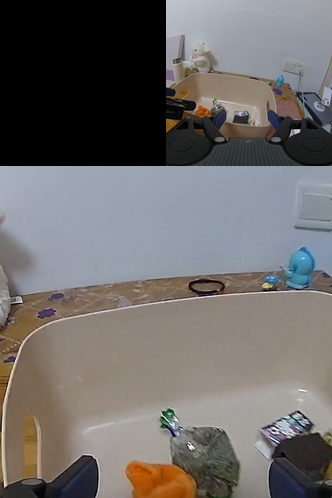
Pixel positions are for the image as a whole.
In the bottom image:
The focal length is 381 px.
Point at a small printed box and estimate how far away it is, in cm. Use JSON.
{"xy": [286, 426], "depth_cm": 33.4}
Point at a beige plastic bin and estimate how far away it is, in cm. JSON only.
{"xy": [62, 346], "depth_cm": 30.5}
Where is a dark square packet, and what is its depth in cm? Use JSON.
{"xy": [304, 454], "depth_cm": 30.1}
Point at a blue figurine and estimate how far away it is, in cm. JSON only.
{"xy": [302, 268], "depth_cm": 61.0}
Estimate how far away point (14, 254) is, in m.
0.558
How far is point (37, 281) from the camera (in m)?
0.598
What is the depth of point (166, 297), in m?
0.594
